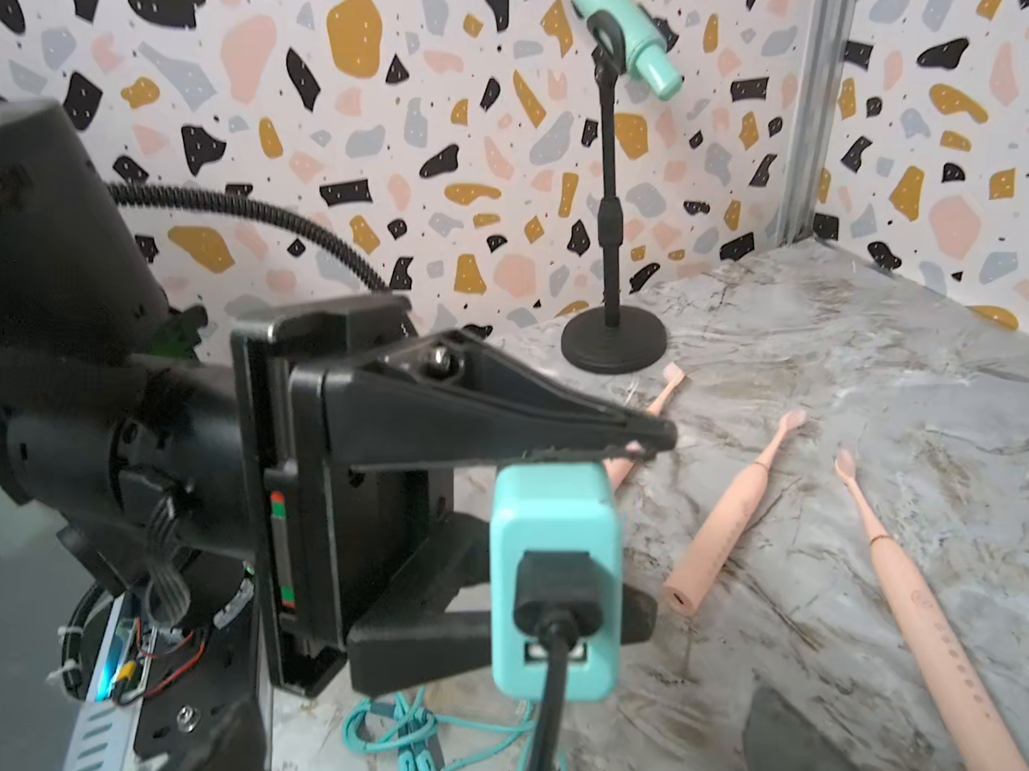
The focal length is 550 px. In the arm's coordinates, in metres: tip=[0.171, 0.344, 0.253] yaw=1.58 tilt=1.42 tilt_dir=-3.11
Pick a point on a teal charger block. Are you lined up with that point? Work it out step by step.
Teal charger block: pixel (554, 512)
Where the gripper would land if lowered vertically: (520, 755)
Error right in the picture ≈ 0.010 m
Error up in the picture ≈ 0.027 m
Picture right, in the arm's axes = (cos(yaw), sin(yaw)) = (cos(1.58), sin(1.58)) = (-0.009, 1.000)
Picture up, in the arm's axes = (-sin(yaw), cos(yaw)) = (-1.000, -0.009)
Move = error right · picture right + error up · picture up = 0.010 · (-0.009, 1.000) + 0.027 · (-1.000, -0.009) = (-0.027, 0.010) m
Target = tip + move = (0.171, 0.344) + (-0.027, 0.010) = (0.144, 0.354) m
Length of the move = √((-0.027)² + 0.010²) = 0.029 m
Lined up (within 0.02 m)? 0.029 ≥ 0.02, so no
